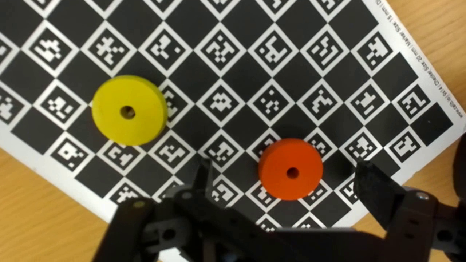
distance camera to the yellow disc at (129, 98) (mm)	132
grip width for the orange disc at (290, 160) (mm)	37
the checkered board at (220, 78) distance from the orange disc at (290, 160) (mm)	60
